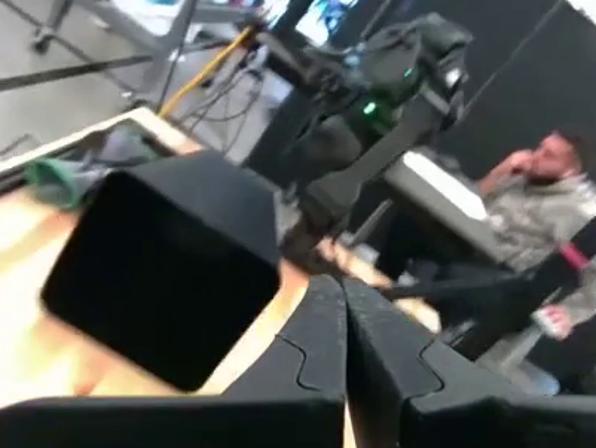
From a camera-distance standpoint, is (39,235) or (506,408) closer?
(506,408)

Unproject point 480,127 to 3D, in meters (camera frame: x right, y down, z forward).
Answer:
(0.928, -0.491, 2.423)

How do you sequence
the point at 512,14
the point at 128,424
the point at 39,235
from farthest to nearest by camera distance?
the point at 512,14
the point at 39,235
the point at 128,424

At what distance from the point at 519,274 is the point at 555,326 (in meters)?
0.939

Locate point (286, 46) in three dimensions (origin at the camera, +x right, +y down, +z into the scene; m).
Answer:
(-0.027, -0.396, 1.070)

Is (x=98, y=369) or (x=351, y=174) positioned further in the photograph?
(x=351, y=174)

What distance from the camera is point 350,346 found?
8.3 cm

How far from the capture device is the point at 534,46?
2.248m

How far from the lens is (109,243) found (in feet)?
1.633

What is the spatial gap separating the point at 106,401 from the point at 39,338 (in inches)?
18.96

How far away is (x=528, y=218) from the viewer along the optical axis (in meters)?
1.902

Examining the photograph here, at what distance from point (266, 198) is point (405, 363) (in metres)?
0.573

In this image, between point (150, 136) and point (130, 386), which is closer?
point (130, 386)

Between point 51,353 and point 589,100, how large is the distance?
2.554 meters

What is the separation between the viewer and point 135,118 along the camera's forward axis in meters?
0.848

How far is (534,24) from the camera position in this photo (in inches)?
87.13

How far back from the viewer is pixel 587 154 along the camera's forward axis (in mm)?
1868

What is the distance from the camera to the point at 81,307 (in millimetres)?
498

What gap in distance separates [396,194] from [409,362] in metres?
1.079

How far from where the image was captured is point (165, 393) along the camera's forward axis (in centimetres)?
49.1

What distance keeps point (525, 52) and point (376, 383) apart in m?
2.580

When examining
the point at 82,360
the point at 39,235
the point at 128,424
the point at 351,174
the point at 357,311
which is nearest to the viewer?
the point at 128,424

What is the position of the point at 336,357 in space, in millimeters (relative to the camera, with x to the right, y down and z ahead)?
(5, 19, 68)
